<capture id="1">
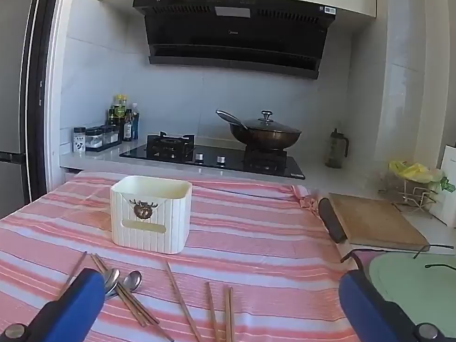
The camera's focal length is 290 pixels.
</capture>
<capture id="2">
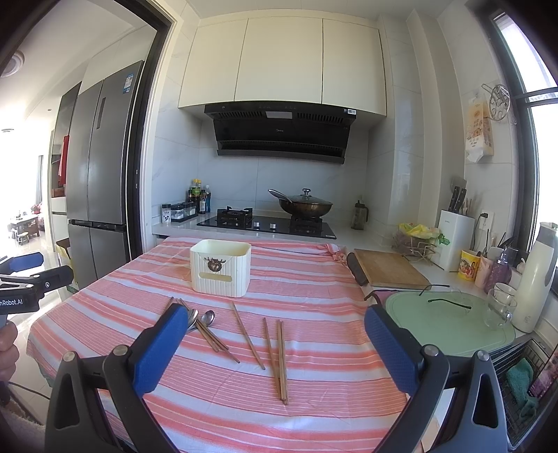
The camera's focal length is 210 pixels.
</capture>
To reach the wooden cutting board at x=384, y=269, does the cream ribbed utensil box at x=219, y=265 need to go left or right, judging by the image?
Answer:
right
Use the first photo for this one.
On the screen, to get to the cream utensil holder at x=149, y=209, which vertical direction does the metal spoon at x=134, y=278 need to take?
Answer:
up
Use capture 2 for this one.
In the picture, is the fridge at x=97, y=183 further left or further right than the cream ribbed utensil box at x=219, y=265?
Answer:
left
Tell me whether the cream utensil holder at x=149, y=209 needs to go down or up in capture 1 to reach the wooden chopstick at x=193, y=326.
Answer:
down
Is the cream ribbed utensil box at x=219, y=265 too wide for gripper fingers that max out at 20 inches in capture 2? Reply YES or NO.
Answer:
NO
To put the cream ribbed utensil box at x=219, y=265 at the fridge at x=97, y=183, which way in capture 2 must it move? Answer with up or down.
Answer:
up
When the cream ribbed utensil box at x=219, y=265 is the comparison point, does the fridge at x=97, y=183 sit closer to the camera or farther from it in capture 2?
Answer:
farther
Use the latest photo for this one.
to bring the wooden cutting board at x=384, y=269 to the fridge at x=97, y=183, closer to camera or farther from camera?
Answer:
farther
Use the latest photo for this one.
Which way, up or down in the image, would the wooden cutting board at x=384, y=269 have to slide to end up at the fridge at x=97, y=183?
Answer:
up
